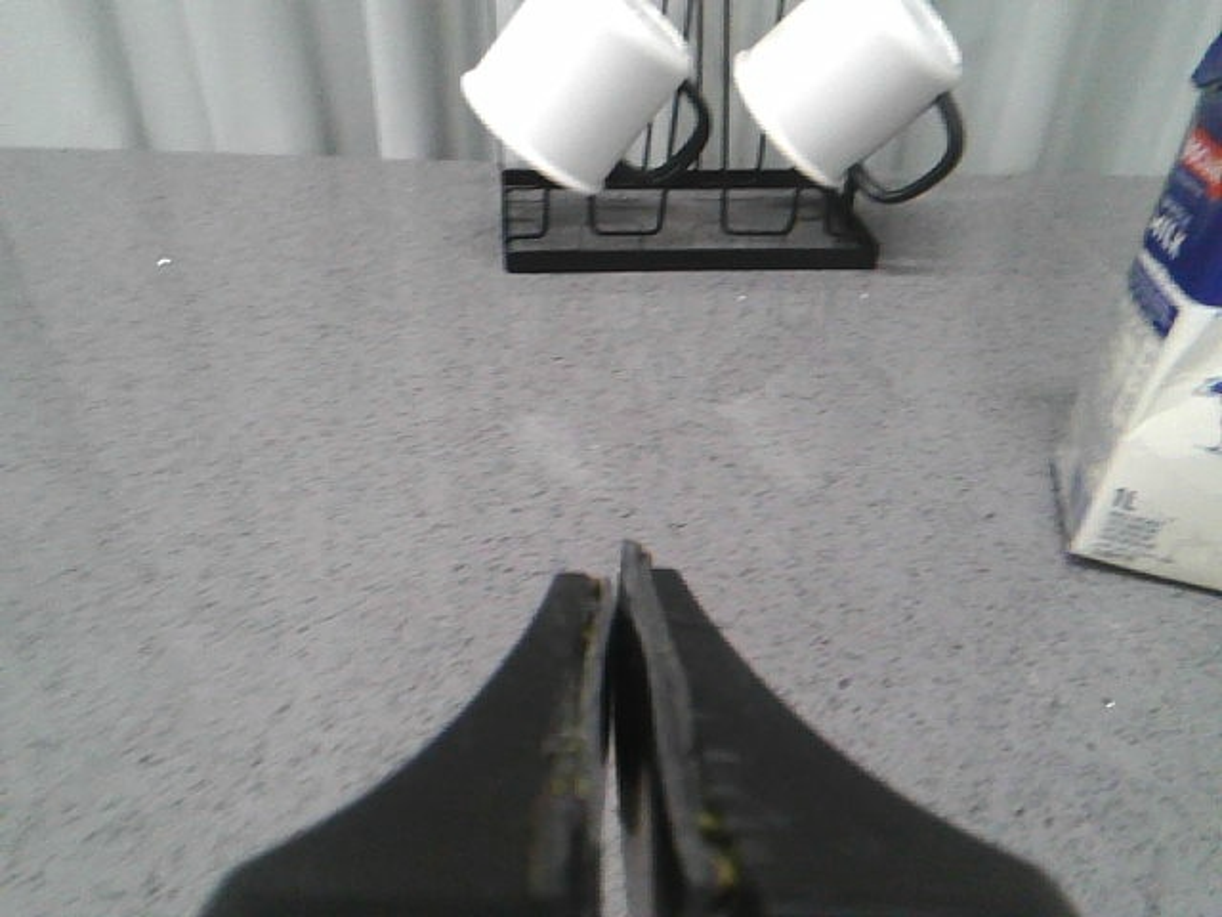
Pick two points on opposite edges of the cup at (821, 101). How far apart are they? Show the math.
True size: about 10.7 cm
Endpoints: (743, 101), (951, 101)
Size in pixels = 951 - 743 = 208 px
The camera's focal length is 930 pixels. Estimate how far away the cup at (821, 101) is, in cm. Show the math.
Depth = focal length * true size / size in pixels = 930 * 10.7 / 208 = 47.8 cm
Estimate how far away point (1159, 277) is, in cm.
31.3
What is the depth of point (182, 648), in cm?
31.5
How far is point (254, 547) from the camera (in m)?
0.356
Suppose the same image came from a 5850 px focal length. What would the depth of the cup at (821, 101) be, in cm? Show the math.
Depth = focal length * true size / size in pixels = 5850 * 10.7 / 208 = 300.9 cm
